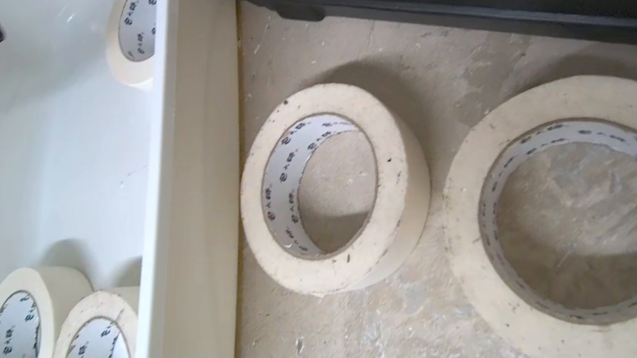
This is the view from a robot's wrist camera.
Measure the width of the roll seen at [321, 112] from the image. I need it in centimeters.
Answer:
11.8 centimeters or so.
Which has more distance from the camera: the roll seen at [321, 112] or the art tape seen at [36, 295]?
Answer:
I'd go with the art tape.
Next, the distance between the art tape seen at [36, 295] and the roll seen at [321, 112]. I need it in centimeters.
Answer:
29.8 centimeters
